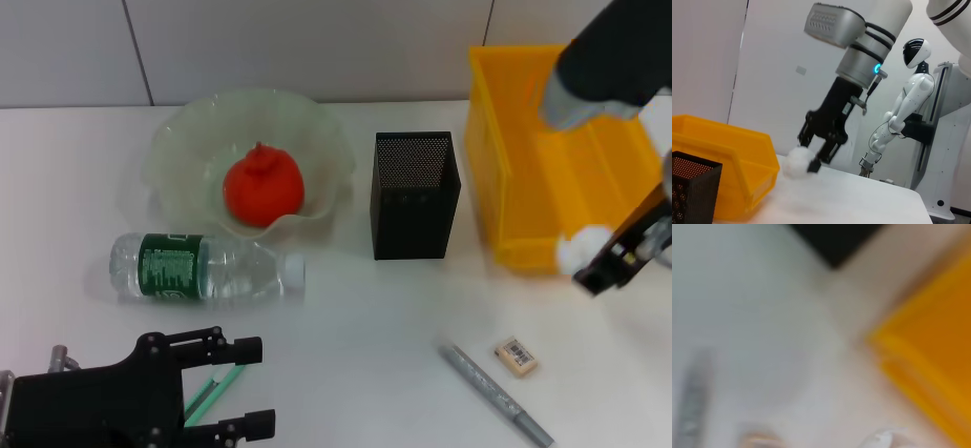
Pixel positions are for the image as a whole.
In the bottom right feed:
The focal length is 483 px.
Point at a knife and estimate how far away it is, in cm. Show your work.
Location: (688, 415)
Opposite edges: (677, 412), (706, 417)
Apparent size = √((706 − 677)² + (417 − 412)²) = 29 px
Actual size ≈ 1.6 cm
Depth = focal length × actual size ÷ apparent size = 483 × 1.6 ÷ 29 = 26.6 cm
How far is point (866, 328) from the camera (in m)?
0.314
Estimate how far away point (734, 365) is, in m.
0.292
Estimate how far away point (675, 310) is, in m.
0.293
